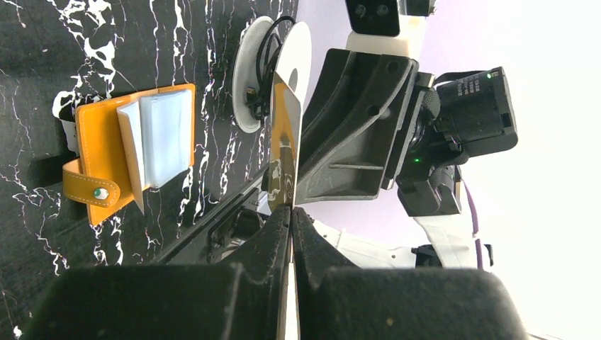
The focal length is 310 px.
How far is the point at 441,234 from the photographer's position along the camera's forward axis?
0.373m

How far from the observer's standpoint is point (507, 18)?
1.932 feet

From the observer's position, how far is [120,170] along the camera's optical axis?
0.270 meters

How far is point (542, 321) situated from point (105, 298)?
3.399 feet

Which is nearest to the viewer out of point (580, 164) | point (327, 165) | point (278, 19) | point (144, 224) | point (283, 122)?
point (283, 122)

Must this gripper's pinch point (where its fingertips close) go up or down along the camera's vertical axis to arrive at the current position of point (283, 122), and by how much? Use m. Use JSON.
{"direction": "up", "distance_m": 0.040}

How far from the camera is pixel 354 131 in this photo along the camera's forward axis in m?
0.195

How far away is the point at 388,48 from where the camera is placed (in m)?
0.220

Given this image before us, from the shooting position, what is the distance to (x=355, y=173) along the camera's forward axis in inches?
8.79

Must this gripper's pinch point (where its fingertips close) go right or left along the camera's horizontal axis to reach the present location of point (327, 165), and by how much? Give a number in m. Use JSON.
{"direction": "right", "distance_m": 0.024}

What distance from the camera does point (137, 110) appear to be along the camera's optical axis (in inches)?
11.13

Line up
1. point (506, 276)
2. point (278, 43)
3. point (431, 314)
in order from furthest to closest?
point (506, 276)
point (278, 43)
point (431, 314)

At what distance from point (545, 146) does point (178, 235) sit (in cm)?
73.8

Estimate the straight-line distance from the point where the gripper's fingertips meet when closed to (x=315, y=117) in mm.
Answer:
85

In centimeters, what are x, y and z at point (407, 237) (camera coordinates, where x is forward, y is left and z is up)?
(81.3, -30.1, -17.2)

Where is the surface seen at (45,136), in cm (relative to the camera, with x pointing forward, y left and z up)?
(21.4, 17.6, 2.6)

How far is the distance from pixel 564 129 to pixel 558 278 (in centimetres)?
35.7

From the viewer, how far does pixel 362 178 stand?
22.6 centimetres

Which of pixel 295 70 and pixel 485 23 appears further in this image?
pixel 485 23

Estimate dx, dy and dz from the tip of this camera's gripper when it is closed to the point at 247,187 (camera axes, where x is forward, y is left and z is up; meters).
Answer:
(0.488, 0.095, -0.012)

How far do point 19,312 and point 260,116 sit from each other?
418mm

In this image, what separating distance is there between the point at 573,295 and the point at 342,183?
2.779 ft

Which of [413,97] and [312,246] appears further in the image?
[413,97]

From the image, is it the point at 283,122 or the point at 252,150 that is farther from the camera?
the point at 252,150

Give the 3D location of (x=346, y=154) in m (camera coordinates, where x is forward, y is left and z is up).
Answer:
(0.209, -0.036, 0.013)

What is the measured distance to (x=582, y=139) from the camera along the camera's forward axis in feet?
2.022

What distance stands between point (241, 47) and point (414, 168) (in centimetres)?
30.3
